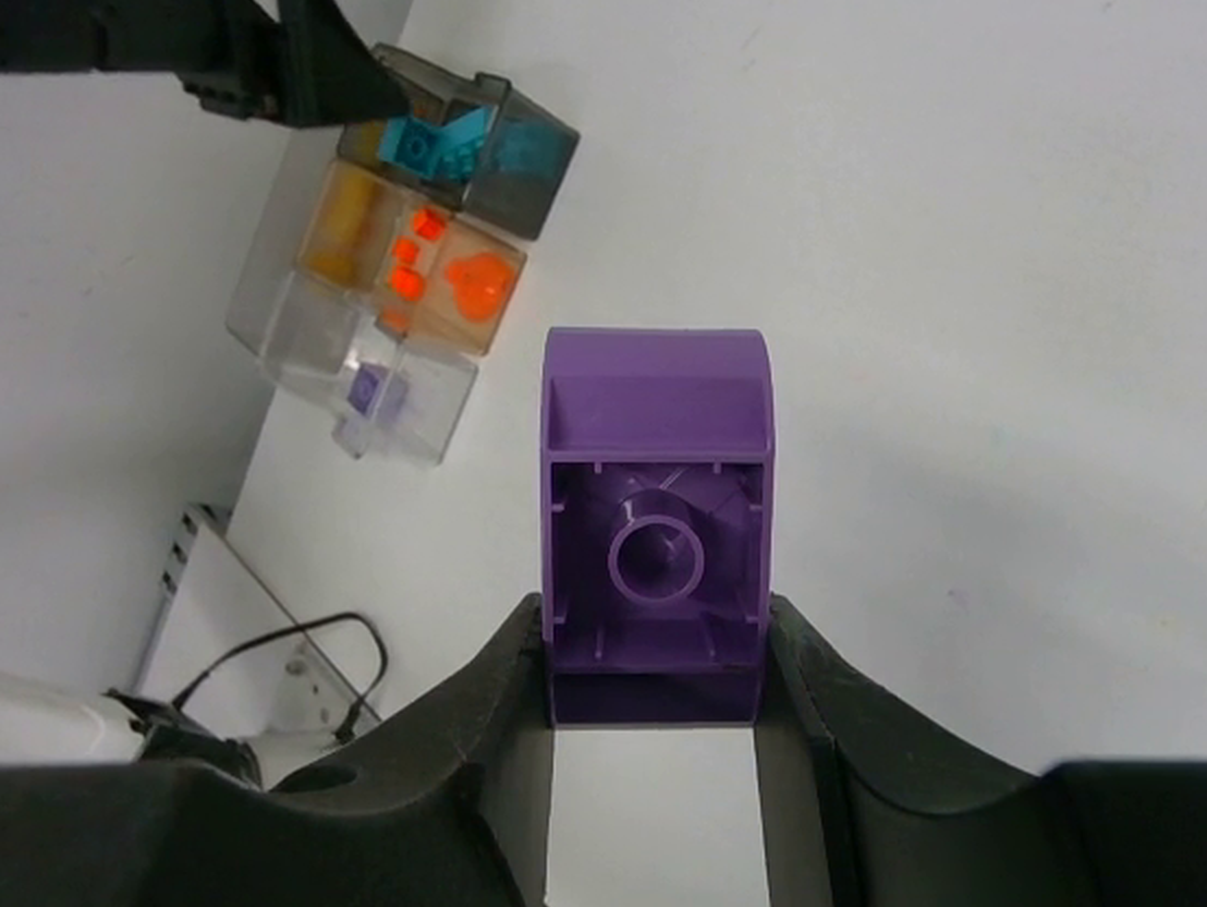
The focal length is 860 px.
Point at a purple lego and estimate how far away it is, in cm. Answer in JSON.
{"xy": [654, 415], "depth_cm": 11.9}
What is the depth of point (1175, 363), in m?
0.321
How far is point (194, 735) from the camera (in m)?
0.476
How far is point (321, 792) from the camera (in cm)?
6.8
